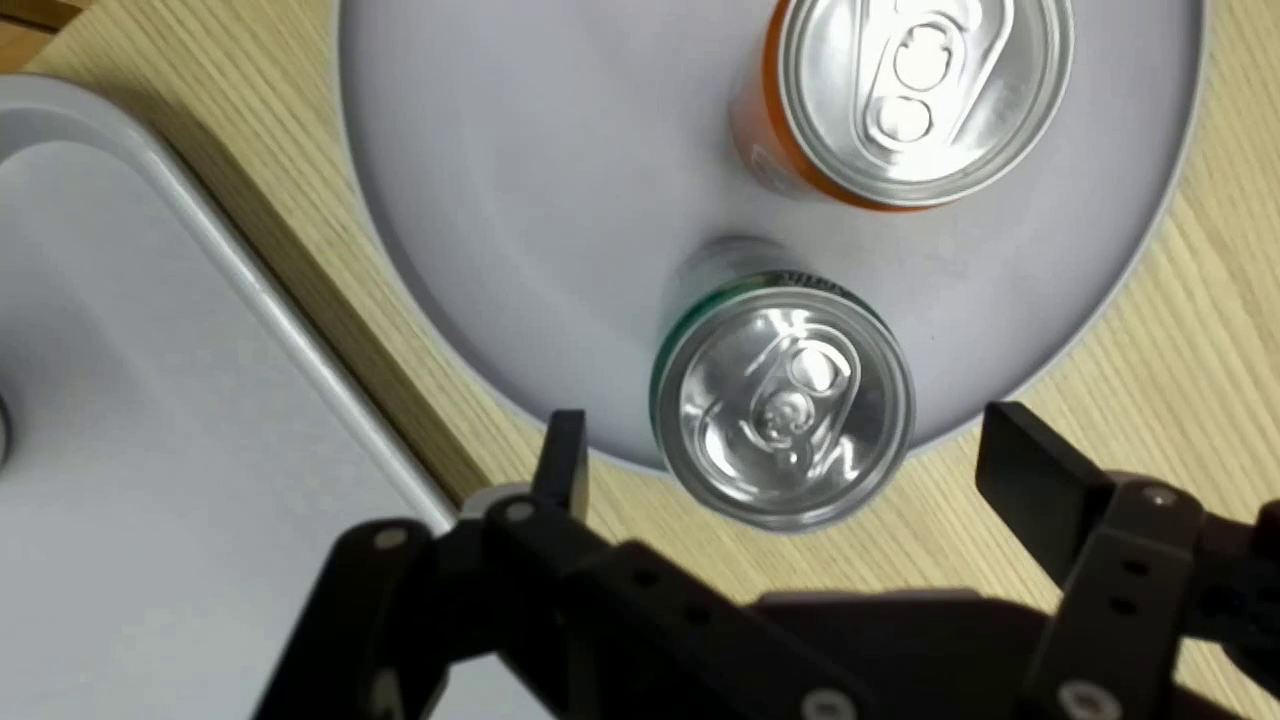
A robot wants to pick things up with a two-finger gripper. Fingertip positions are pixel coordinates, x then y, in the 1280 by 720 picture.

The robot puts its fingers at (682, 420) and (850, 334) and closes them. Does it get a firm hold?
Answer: No

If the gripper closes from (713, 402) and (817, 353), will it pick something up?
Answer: No

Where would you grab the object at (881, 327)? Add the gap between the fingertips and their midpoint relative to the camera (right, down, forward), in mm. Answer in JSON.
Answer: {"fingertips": [[627, 444], [910, 308]], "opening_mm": 78, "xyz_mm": [30, 7, 184]}

